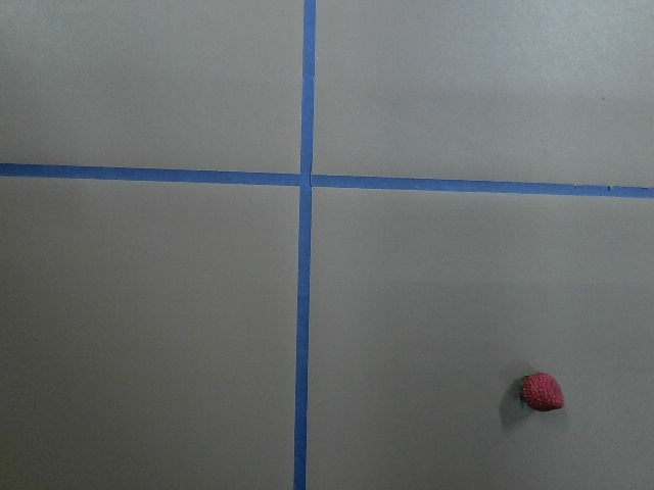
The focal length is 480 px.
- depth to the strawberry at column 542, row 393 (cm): 38
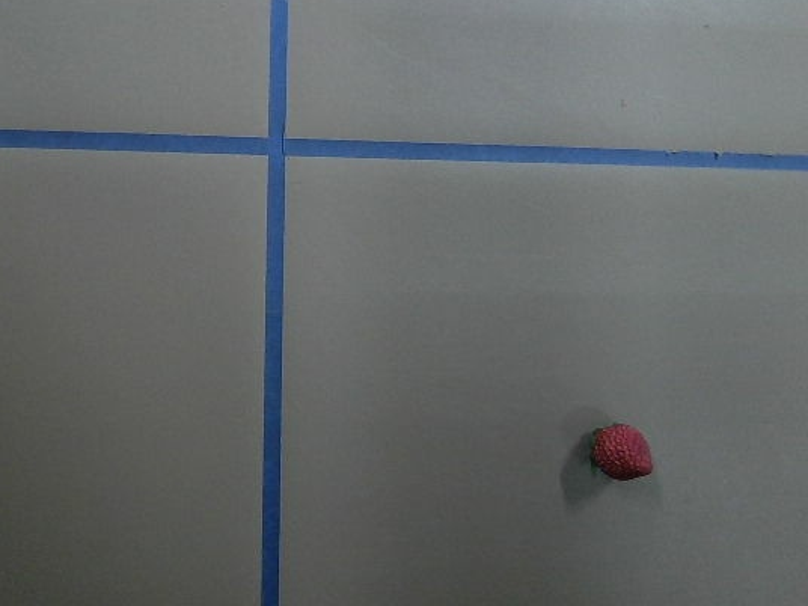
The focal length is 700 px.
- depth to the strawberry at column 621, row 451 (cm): 38
